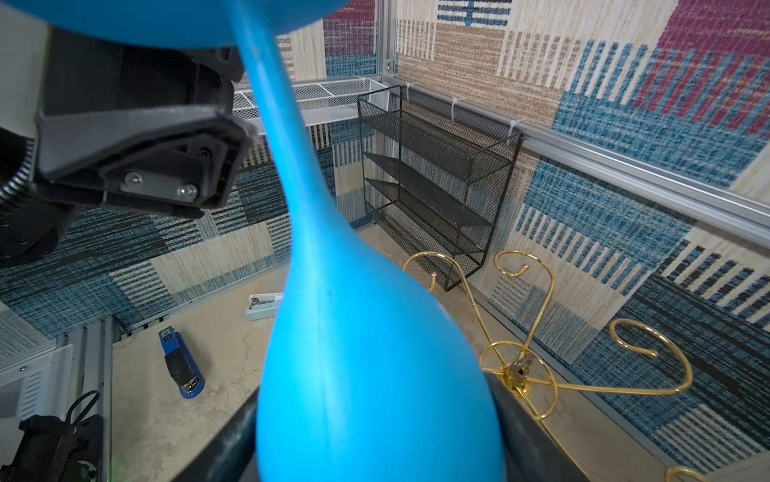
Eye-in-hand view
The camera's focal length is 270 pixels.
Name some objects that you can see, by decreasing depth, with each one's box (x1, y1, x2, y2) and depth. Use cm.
1. white wire shelf: [233, 77, 387, 135], 58.2 cm
2. blue stapler: [158, 326, 205, 399], 47.7 cm

